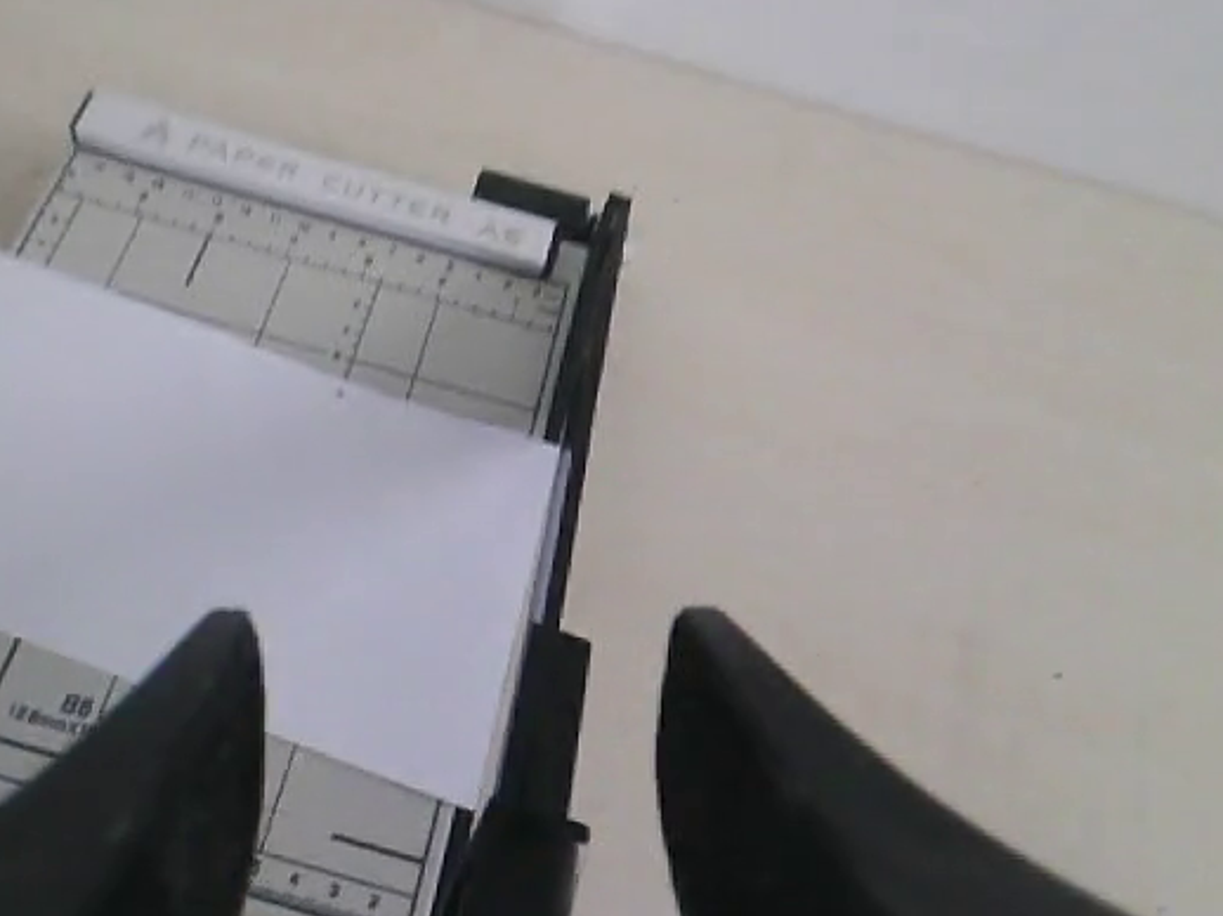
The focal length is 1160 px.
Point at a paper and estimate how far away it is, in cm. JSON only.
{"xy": [12, 442], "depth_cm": 33.9}
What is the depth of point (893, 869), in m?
0.073
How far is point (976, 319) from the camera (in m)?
0.456
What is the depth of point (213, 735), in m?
0.094
